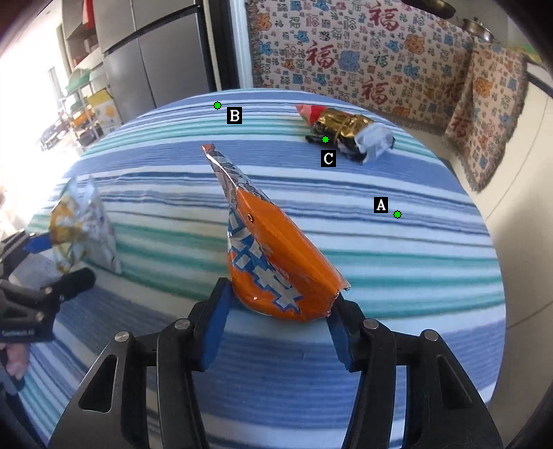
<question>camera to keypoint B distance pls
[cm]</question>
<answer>29.3 cm</answer>
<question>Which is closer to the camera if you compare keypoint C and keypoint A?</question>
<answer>Keypoint A</answer>
